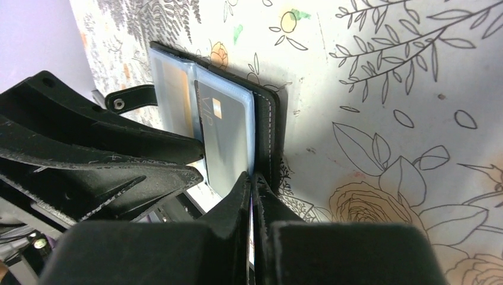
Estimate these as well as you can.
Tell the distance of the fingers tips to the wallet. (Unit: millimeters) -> 152 millimetres.
